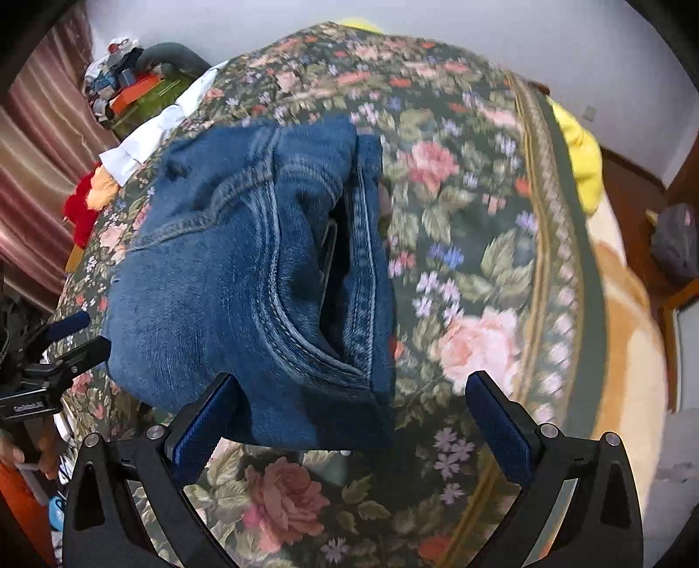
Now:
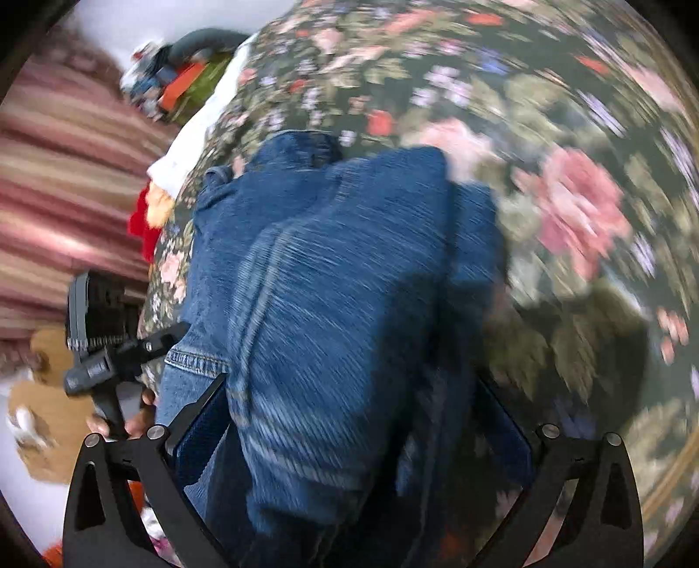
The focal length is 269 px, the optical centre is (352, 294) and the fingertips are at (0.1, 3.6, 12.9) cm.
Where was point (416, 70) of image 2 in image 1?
[351, 105]
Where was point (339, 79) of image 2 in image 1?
[301, 103]
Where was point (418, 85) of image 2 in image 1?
[351, 112]
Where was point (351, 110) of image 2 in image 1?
[309, 120]
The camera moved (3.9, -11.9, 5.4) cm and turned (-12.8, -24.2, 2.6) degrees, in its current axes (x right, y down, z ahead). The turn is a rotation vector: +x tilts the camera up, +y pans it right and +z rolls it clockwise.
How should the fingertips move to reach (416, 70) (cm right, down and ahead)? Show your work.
Match in image 1: (351, 105)
Lens distortion: too large to triangulate
Depth ≈ 11.1 cm
Right of the camera ≈ 3.7 cm
Down from the camera ≈ -12.9 cm
Offset = (right, down, depth) - fingertips = (3.7, -12.9, 11.1) - (0.1, 3.6, 12.9) = (3.6, -16.5, -1.8) cm
If I closed now, would that point be between the fingertips? no
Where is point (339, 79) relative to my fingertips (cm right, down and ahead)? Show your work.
Match in image 1: (301, 103)
Lens distortion: too large to triangulate
Depth ≈ 14.9 cm
Right of the camera ≈ -1.0 cm
Down from the camera ≈ -15.7 cm
Offset = (right, down, depth) - fingertips = (-1.0, -15.7, 14.9) - (0.1, 3.6, 12.9) = (-1.1, -19.3, 2.0) cm
If I closed now, would that point be between the fingertips? no
